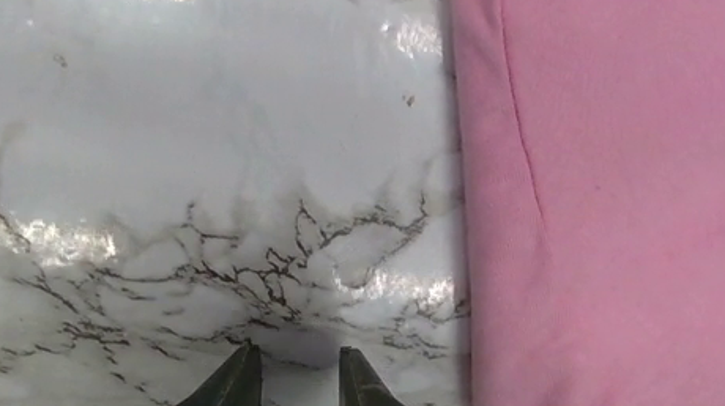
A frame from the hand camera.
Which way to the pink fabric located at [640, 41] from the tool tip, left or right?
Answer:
From what I can see, right.
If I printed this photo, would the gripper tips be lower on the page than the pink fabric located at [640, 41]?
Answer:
Yep.
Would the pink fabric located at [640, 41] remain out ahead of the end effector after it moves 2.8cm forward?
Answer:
yep
